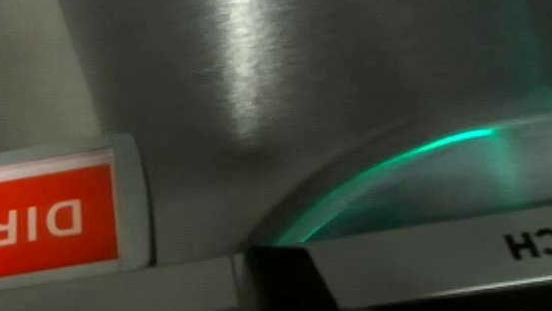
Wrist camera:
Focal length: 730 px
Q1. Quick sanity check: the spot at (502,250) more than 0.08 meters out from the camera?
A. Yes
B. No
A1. A. Yes

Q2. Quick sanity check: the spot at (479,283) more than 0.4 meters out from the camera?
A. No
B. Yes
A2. A. No

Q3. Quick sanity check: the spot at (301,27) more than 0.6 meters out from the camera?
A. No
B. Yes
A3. A. No

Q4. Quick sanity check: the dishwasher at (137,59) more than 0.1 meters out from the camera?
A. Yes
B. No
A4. A. Yes

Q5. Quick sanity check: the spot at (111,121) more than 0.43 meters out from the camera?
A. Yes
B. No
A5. B. No

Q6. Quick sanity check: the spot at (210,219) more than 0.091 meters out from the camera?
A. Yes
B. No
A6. A. Yes

